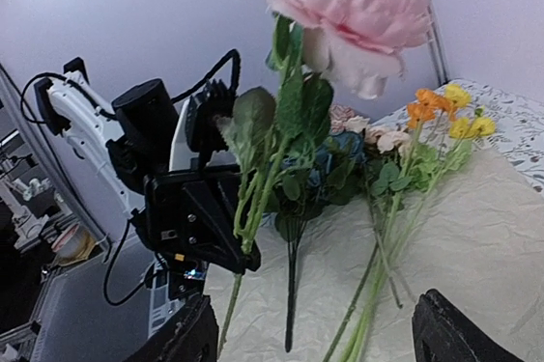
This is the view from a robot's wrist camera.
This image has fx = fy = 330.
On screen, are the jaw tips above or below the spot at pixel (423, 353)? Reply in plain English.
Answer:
In the picture, the jaw tips are above the spot at pixel (423, 353).
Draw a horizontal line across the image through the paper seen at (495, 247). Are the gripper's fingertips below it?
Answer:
Yes.
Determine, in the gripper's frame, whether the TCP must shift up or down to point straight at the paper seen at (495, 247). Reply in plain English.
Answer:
In the gripper's own frame, the vertical direction toward the paper seen at (495, 247) is down.
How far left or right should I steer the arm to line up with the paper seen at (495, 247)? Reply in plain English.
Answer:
240 millimetres to the right to line up with the paper.
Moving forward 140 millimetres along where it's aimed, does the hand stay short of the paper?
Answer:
yes
